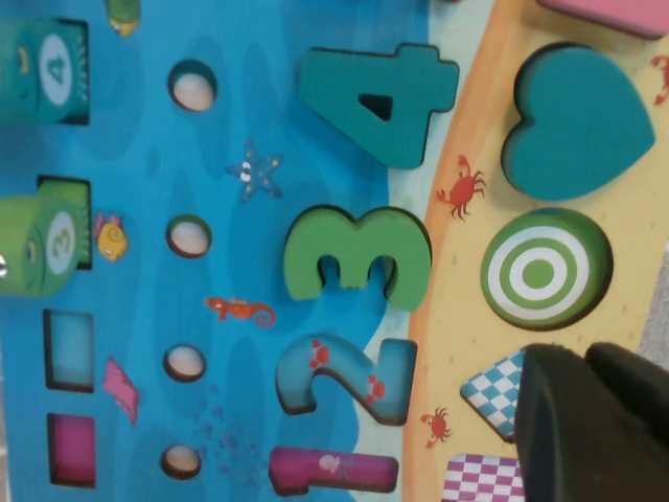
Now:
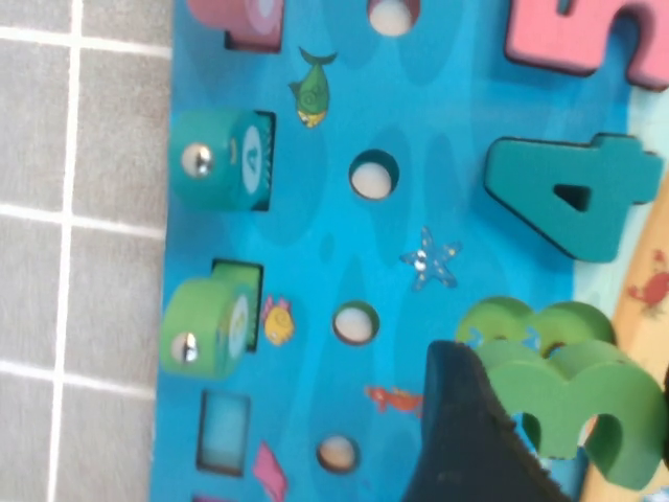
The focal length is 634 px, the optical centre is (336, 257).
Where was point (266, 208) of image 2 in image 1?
[86, 121]
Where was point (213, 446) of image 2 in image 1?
[63, 364]
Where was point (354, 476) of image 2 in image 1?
[202, 382]
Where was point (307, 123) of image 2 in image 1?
[120, 33]
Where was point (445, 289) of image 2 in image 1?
[272, 199]
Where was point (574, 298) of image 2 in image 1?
[389, 203]
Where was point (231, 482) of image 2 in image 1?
[84, 398]
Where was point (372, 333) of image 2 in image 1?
[207, 245]
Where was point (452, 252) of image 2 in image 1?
[274, 163]
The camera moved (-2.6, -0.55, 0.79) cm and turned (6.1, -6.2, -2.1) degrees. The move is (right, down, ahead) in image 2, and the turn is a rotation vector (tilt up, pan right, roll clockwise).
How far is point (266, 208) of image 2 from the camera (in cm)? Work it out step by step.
Match in image 1: (86, 121)
Lens distortion: small
Corrected for the turn = (86, 121) rotated by (-6.1, 6.2, 2.1) degrees = (169, 186)
Shift in x = 169 - 266 = -97 px
Pixels from centre = 169 - 336 = -167 px
Depth = (focal length · move right - pixels from centre · move ahead) / shift = (634 · (-2.6) - (-167) · 0.79) / (-97) = (-1648.4 - (-131.93)) / (-97) = -1516.47 / (-97) = 15.6 cm
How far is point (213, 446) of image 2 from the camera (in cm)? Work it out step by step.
Match in image 1: (63, 364)
Lens distortion: small
Corrected for the turn = (63, 364) rotated by (-6.1, 6.2, 2.1) degrees = (131, 420)
Shift in x = 131 - 213 = -82 px
Pixels from centre = 131 - 336 = -205 px
Depth = (focal length · move right - pixels from centre · move ahead) / shift = (634 · (-2.6) - (-205) · 0.79) / (-82) = (-1648.4 - (-161.95)) / (-82) = -1486.45 / (-82) = 18.1 cm
